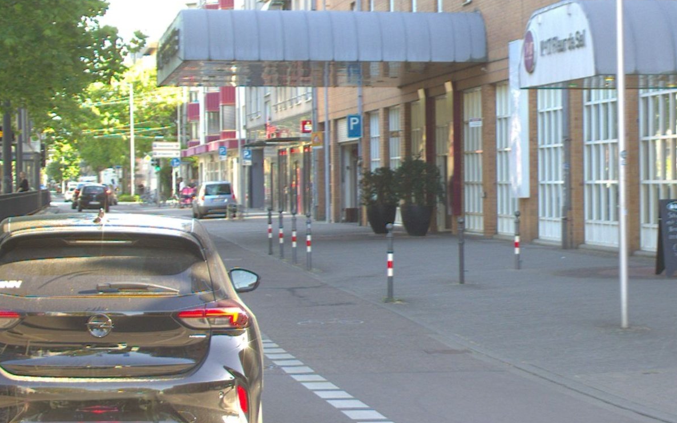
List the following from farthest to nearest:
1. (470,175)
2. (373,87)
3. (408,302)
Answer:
1. (373,87)
2. (470,175)
3. (408,302)

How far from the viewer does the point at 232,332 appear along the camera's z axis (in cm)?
956

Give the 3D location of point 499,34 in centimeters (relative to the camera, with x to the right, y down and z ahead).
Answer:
(392, -429, 4765)

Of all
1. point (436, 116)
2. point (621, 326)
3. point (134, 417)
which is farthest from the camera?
point (436, 116)

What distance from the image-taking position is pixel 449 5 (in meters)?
54.8

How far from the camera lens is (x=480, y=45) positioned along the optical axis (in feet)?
156

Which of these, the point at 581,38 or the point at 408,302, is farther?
the point at 581,38

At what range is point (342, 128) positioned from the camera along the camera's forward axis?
258ft

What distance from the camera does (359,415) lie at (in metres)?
13.6

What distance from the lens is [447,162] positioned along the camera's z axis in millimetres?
51784

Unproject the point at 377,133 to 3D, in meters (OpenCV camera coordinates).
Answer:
(1.33, -2.66, 66.96)

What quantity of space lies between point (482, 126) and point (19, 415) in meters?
42.6

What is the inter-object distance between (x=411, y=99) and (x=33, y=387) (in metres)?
52.4

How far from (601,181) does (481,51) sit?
8650mm

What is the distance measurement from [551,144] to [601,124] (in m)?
3.91

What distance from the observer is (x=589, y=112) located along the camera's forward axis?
3992 cm

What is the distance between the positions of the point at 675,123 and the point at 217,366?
26.8 metres

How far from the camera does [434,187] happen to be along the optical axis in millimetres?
51279

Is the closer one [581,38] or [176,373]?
[176,373]

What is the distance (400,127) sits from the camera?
63.0 m

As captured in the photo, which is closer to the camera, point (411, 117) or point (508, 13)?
point (508, 13)

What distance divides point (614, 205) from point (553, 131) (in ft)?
15.6

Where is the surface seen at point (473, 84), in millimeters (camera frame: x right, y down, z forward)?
(3554, -3317, 51384)
